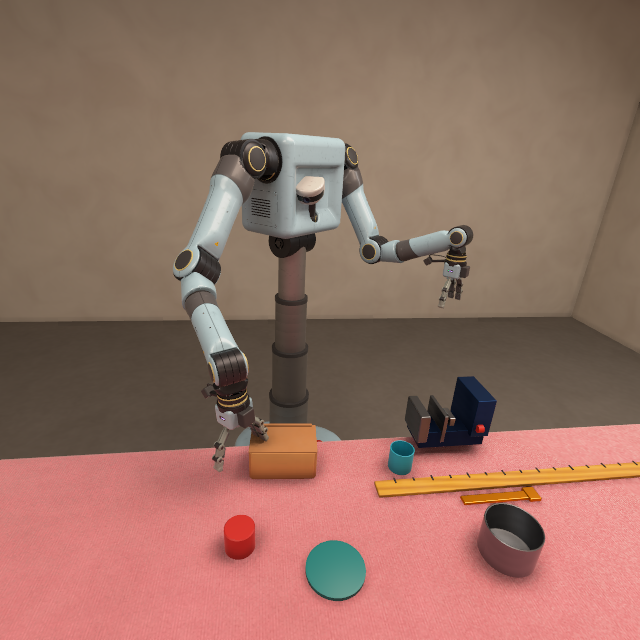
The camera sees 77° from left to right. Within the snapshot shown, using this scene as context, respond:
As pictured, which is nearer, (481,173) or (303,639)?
(303,639)

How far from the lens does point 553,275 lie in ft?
13.198

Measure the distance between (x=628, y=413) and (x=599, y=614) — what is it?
2463 millimetres

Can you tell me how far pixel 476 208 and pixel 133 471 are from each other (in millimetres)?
3539

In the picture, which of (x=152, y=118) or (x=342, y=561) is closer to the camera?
(x=342, y=561)

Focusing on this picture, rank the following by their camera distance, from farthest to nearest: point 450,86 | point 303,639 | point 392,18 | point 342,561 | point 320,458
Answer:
point 450,86 > point 392,18 > point 320,458 > point 342,561 > point 303,639

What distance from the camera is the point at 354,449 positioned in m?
1.070

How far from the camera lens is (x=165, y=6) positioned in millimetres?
2755

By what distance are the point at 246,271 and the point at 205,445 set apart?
5.879ft

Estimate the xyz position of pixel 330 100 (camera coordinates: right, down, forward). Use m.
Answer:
(0.082, -1.712, 3.124)

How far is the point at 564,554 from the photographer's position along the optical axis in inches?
32.04

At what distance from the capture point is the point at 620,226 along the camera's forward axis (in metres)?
3.658

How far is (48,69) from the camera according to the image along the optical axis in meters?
2.800

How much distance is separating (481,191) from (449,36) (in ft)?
4.033

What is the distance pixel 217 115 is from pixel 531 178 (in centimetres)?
275.0

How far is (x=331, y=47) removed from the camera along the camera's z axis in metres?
2.987

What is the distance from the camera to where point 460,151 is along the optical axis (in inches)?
134.51

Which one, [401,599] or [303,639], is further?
[401,599]

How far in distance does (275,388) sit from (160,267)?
2.323 meters

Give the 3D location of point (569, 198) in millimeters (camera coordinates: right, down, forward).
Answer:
(2319, -1129, 3724)

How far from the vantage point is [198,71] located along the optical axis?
2.928 m

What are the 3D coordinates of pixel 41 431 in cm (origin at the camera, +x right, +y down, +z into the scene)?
(-152.3, 61.0, 219.1)

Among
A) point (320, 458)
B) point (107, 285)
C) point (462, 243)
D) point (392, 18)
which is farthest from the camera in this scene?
point (107, 285)
